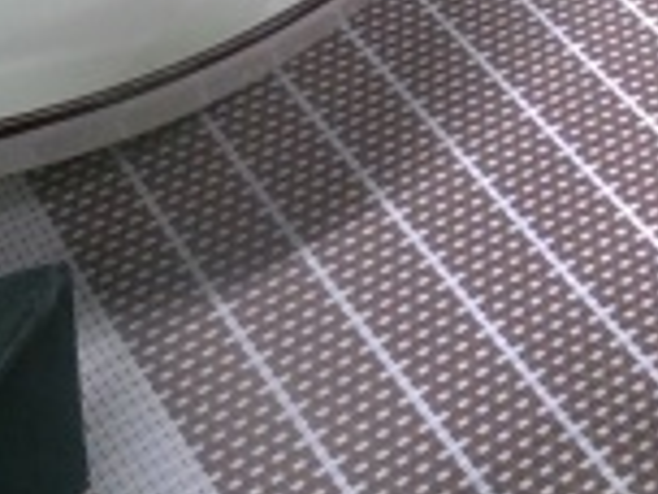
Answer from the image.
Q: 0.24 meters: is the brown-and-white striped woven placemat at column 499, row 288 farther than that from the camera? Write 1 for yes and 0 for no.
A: 0
